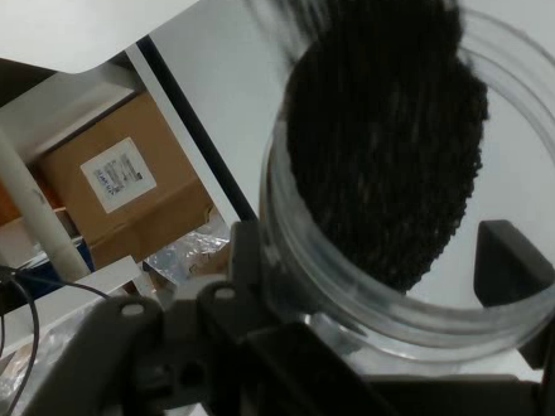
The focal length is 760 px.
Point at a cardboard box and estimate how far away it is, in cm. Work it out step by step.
Location: (112, 182)
Edges: (92, 127), (161, 246)
Size in the image = sqrt((161 - 92)**2 + (246 - 127)**2) = 138 px
Actual size ~ 22.6 cm
Depth = focal length * actual size / size in the image = 760 * 22.6 / 138 = 124.5 cm
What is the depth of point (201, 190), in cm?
123.0
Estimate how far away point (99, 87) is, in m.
1.137
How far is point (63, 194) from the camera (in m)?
1.275
